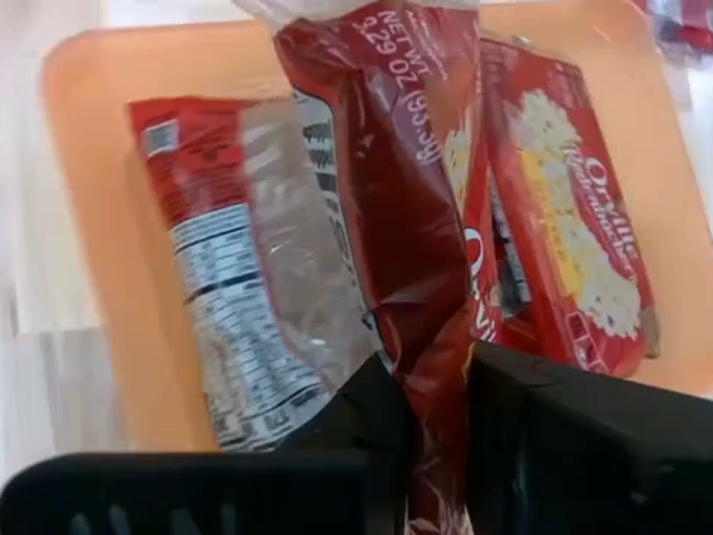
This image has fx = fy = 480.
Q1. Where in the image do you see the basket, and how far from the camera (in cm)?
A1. (x=92, y=179), 22 cm

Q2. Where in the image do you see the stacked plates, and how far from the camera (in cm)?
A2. I'd need a view that shows the stacked plates, and this one doesn't.

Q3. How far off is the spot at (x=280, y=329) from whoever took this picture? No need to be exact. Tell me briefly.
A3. It's roughly 19 cm from the lens.

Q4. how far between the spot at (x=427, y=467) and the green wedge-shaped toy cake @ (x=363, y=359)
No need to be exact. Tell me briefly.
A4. I can't see the green wedge-shaped toy cake here.

